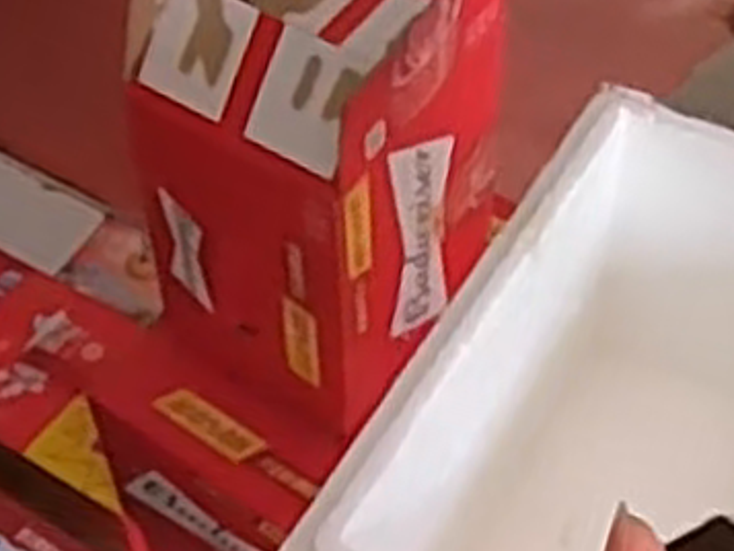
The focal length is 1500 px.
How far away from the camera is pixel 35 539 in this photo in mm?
1081

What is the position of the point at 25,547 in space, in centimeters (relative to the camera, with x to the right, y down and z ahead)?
(-24.5, 19.6, 108.0)

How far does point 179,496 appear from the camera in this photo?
3.809 feet

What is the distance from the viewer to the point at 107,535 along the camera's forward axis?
53.67 inches

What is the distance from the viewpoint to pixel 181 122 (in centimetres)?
96.3

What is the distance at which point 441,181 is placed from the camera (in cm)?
101.8

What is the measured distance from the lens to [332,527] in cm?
51.3

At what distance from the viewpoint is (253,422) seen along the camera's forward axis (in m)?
1.100

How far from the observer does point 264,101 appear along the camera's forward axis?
915 millimetres

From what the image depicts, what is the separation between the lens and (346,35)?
1003 mm
